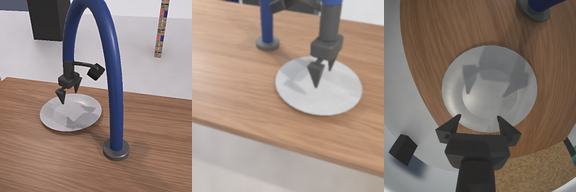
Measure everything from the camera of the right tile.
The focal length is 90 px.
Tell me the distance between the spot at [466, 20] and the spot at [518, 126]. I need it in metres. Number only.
0.348
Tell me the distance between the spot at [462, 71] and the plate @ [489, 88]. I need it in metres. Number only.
0.076
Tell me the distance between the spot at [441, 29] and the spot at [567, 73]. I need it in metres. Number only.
0.381
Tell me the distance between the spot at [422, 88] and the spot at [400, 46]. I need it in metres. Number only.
1.271
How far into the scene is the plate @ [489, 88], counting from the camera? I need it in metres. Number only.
0.211
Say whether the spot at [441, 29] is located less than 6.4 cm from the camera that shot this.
Nope
